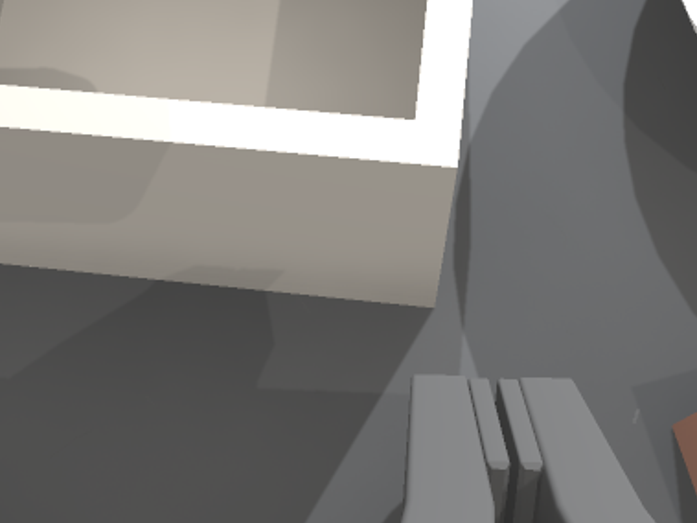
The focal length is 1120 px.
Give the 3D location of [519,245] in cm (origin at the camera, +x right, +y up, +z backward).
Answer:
(3.8, 0.4, -25.2)

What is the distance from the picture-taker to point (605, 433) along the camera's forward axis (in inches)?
9.47

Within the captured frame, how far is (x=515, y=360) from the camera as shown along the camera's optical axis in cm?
24.5

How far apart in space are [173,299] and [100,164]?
76mm

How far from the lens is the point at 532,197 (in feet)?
0.84

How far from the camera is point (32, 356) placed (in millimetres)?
249

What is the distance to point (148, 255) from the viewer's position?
0.23m

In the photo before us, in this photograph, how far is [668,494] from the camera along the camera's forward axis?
0.24 m

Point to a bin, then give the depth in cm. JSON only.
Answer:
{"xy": [124, 2], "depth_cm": 26.9}

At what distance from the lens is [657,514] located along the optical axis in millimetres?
236

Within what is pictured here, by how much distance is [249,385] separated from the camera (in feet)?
0.81

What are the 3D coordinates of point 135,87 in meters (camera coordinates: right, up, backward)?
(-0.051, 0.041, -0.263)
